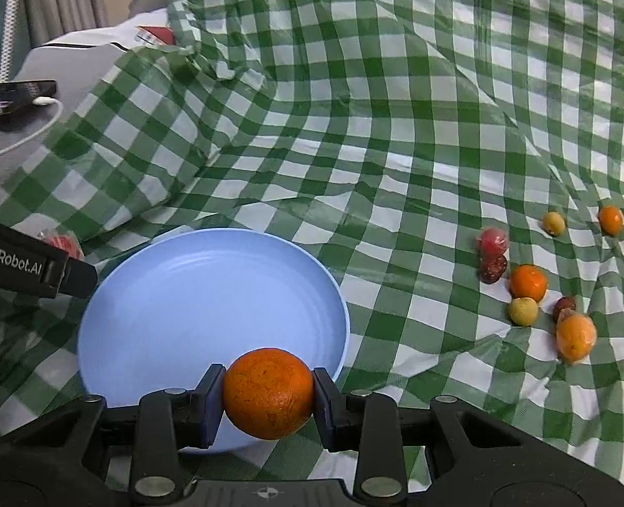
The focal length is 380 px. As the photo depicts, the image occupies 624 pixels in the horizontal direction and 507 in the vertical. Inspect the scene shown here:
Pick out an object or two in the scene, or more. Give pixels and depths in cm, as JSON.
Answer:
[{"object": "plate", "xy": [238, 309], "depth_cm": 29.9}]

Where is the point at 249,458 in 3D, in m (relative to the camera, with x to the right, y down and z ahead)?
(-0.038, 0.130, 0.216)

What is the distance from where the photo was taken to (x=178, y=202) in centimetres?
41.2

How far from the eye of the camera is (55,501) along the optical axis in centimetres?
4.0

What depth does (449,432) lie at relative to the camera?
0.243ft

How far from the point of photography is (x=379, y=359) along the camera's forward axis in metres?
0.273

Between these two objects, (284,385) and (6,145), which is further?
(6,145)

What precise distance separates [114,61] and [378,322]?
409 mm

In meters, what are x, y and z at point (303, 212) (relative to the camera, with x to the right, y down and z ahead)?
(-0.009, -0.042, 0.392)

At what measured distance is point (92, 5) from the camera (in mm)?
740

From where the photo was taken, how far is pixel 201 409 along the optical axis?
0.092 m

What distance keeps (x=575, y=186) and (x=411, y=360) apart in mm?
397

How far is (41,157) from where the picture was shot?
0.916 feet

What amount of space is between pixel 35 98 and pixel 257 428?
0.344 metres

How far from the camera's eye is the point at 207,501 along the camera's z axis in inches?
1.94

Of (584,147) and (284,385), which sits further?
(584,147)

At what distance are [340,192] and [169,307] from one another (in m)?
0.226

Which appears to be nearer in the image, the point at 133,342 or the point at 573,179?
the point at 133,342
